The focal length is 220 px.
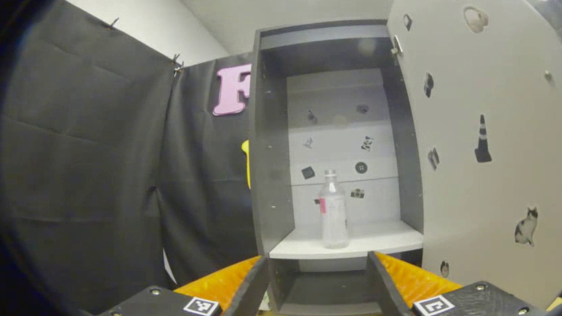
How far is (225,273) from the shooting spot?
12.0 centimetres

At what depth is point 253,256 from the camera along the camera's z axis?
944 mm

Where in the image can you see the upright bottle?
[333, 211]

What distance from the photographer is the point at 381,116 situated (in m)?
0.696

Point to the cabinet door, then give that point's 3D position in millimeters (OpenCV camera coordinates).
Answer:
(494,127), at (228, -36, 145)

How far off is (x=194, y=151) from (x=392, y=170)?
94.2 centimetres

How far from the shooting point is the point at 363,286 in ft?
1.758

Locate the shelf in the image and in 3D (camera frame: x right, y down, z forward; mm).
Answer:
(352, 241), at (174, 245, 490)

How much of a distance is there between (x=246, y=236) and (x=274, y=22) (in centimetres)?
262.6

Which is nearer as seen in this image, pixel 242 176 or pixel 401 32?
pixel 401 32

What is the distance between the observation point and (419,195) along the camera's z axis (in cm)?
44.7

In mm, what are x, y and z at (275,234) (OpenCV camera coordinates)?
(-19, 223, 529)

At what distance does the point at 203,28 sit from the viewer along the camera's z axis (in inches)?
84.64

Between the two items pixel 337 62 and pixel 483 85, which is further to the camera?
pixel 337 62

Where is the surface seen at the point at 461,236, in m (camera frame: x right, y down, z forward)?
(0.251, 0.135, 0.208)

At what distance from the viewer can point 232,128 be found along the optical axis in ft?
3.524

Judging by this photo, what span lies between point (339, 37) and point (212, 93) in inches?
33.77

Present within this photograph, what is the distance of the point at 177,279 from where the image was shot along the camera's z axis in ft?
3.286

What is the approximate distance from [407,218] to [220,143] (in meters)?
0.911

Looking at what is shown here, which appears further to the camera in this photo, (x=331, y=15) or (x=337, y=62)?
(x=331, y=15)
